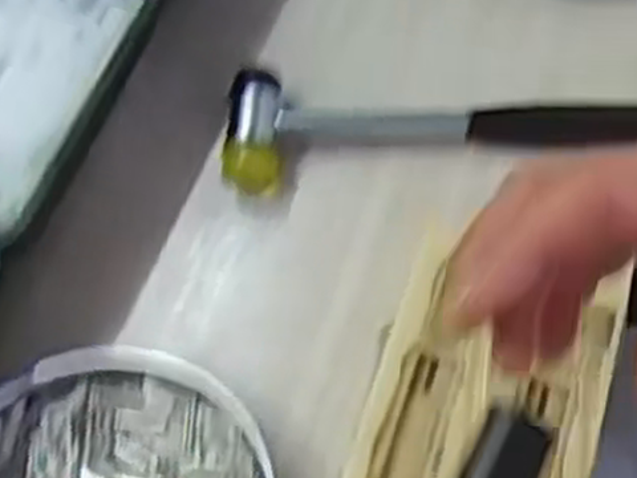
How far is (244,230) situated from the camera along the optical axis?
466 millimetres

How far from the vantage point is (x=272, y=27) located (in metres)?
0.528

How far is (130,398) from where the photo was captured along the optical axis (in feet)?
1.392

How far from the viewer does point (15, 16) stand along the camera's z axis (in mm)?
465

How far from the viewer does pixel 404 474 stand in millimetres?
386

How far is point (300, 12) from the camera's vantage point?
522 millimetres

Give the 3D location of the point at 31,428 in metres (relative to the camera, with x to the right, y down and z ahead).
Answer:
(-0.104, 0.071, 0.421)

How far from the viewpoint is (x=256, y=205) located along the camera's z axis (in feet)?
1.529

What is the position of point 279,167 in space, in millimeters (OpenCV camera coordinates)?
(-15, -33, 467)

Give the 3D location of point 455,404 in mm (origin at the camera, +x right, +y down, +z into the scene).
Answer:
(55, 64, 388)

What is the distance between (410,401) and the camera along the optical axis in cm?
39.7

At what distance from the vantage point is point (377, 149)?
46.6 centimetres
